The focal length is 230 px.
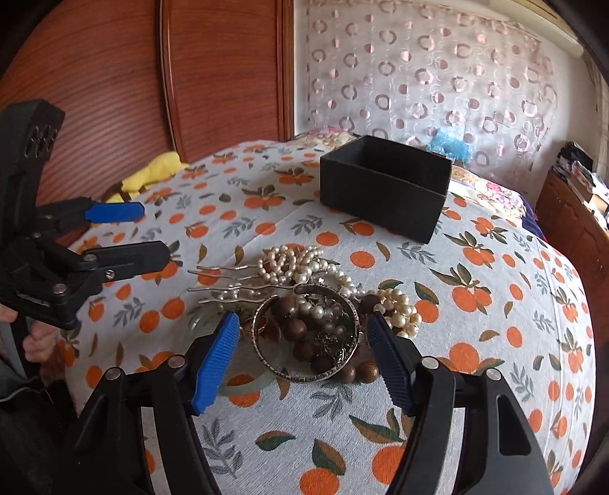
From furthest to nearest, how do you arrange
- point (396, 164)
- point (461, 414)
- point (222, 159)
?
point (222, 159) → point (396, 164) → point (461, 414)

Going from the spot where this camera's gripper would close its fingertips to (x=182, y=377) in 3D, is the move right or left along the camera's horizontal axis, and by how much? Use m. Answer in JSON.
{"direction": "left", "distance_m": 0.042}

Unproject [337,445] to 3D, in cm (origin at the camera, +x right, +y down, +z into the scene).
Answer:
(1.9, 10.3, 9.6)

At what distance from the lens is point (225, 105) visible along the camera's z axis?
855 mm

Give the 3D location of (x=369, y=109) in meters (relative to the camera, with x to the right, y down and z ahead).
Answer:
(0.577, -1.293, 1.701)

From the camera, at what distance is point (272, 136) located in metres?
1.222

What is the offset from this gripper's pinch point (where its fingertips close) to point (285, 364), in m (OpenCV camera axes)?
(-0.012, 0.030, 0.004)

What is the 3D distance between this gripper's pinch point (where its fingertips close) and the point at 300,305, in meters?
0.010

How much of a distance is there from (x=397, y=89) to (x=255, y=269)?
2.049 m

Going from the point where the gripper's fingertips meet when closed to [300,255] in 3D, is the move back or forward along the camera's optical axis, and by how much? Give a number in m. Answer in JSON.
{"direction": "forward", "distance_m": 0.050}

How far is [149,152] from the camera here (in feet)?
2.238

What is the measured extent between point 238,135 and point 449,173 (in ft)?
3.482

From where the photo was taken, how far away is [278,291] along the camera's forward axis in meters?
0.167

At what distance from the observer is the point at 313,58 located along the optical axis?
1584 mm

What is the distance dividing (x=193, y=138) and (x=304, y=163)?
72.6 centimetres

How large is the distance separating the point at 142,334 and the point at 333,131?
1487 millimetres

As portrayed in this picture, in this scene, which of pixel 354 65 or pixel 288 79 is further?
pixel 354 65

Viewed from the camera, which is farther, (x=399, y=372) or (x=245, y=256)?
(x=245, y=256)

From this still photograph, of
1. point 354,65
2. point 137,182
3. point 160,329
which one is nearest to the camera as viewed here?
point 160,329

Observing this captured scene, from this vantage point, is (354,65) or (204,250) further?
(354,65)

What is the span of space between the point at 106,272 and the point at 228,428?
106 millimetres

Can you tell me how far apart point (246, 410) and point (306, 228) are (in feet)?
0.552

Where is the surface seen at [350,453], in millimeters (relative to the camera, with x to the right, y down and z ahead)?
(26, 107, 92)

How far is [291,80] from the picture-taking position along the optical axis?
69.31 inches

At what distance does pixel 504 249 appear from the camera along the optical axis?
0.667 feet

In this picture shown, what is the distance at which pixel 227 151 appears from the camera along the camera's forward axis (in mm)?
408

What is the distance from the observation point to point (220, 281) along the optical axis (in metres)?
0.181
